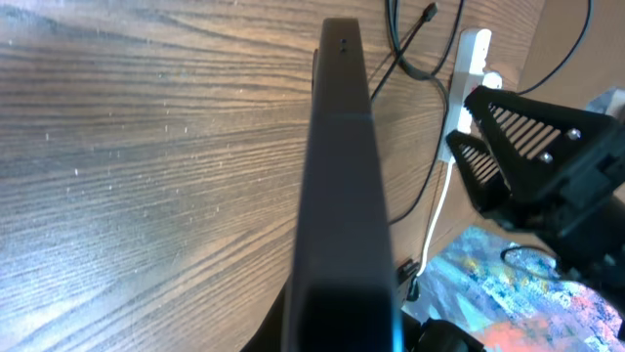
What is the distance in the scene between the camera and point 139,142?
0.626 feet

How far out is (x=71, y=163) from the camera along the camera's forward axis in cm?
16.9

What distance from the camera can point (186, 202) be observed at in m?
0.227

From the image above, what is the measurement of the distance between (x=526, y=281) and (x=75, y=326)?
3.310ft

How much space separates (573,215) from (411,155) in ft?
0.911

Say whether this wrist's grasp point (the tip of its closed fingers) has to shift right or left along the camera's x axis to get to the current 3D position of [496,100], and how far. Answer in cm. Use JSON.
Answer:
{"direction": "right", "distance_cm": 12.5}

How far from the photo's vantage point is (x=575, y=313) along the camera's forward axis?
792 millimetres

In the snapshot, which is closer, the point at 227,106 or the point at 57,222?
the point at 57,222

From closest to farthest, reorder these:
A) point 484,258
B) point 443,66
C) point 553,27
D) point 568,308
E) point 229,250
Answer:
point 229,250 → point 443,66 → point 553,27 → point 568,308 → point 484,258

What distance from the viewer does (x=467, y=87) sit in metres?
0.464

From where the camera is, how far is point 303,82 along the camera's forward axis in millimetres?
269

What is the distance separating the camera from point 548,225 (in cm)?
20.2

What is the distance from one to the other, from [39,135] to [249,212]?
152 millimetres

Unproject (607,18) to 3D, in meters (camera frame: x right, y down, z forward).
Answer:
(0.599, -0.323, 0.642)

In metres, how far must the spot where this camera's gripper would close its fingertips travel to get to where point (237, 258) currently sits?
0.203

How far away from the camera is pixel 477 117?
0.706 feet

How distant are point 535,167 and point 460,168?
113 mm

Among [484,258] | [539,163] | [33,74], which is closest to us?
[33,74]

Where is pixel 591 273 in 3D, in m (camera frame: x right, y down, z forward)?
(0.191, 0.066, 0.216)

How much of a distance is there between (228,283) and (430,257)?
1.785 ft

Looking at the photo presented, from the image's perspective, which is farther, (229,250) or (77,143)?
(229,250)

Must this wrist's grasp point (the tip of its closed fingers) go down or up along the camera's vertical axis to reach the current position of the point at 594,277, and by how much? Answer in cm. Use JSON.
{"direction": "down", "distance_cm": 3.5}

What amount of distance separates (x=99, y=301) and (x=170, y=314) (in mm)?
59

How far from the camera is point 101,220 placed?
0.189m

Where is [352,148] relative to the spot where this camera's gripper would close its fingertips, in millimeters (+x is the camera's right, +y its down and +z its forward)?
(9, -40, -29)

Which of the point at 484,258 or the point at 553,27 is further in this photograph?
the point at 484,258

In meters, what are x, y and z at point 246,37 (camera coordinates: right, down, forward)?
(-0.046, -0.096, 0.218)
